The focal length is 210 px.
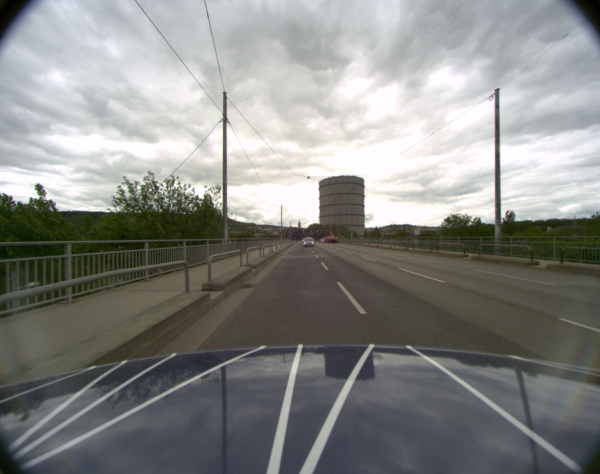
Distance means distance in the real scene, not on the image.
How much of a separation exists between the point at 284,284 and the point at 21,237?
16.5 metres

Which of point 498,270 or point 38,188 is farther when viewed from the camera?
point 38,188

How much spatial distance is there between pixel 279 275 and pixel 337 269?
295 cm

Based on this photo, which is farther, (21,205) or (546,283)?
(21,205)

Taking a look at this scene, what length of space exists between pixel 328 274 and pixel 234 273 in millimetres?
3786

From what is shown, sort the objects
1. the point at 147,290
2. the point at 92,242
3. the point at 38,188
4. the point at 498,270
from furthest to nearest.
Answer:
the point at 38,188
the point at 92,242
the point at 498,270
the point at 147,290

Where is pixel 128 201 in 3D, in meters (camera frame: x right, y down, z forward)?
(-10.06, -2.21, 12.28)

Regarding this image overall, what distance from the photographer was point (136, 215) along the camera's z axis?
1332 centimetres

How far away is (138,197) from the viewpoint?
481 inches

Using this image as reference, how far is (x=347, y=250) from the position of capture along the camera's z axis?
22.9 metres

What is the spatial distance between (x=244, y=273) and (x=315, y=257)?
9016 millimetres

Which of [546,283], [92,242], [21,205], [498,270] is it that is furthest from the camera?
[21,205]

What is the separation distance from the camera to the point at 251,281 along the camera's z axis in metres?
8.20

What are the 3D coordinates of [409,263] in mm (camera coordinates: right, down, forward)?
(6101, 1364, 11913)

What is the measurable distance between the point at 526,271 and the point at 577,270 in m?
1.43

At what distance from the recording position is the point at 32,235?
41.2 feet

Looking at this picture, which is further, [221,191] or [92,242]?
[221,191]

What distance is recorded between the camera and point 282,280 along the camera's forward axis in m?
8.28

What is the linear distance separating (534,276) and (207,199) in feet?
61.9

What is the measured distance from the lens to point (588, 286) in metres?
6.65

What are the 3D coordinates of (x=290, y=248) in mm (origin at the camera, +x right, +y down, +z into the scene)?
(-1612, 1354, 31967)

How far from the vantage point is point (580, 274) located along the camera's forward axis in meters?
8.01

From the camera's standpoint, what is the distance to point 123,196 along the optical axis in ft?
40.3
